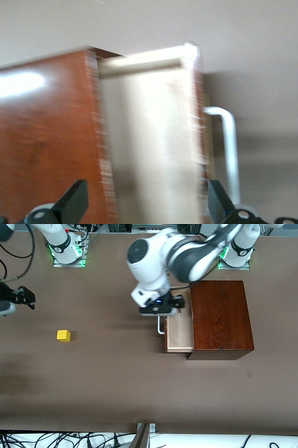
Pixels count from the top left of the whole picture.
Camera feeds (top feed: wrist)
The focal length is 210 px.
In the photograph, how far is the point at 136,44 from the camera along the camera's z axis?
45.1 cm

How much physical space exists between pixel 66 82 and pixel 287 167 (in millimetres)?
400

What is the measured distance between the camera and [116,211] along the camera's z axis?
0.902 feet

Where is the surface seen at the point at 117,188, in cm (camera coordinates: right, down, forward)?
(-4.6, 11.4, 30.9)

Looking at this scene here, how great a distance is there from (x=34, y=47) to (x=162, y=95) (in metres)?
0.437

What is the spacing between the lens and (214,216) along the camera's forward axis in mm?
128

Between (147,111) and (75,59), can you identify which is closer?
(75,59)

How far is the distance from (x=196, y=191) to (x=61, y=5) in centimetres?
52.0

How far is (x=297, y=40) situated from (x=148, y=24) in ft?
0.919

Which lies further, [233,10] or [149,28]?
[149,28]

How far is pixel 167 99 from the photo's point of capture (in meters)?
0.309

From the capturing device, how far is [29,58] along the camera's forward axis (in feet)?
1.864

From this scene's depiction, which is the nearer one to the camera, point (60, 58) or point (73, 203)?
point (73, 203)

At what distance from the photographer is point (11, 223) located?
0.340 metres

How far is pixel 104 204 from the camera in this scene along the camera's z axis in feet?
0.881

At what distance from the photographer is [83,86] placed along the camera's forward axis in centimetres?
26.0

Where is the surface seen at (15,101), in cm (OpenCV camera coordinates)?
(-19.5, -1.6, 30.6)

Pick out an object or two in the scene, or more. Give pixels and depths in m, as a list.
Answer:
- drawer tray [155, 157]: 0.315 m
